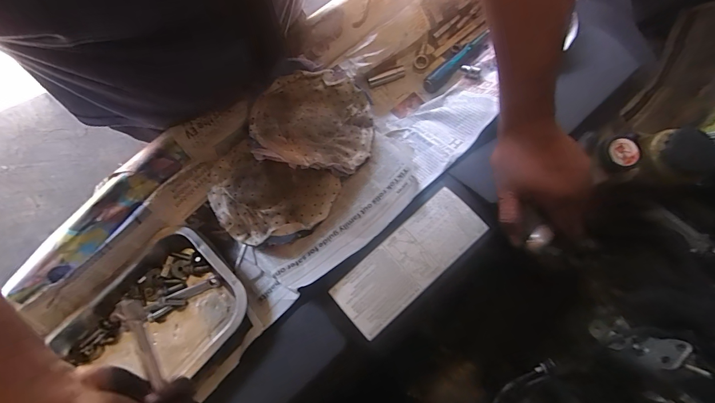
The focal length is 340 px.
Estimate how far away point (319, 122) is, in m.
0.457
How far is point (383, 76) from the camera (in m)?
0.554
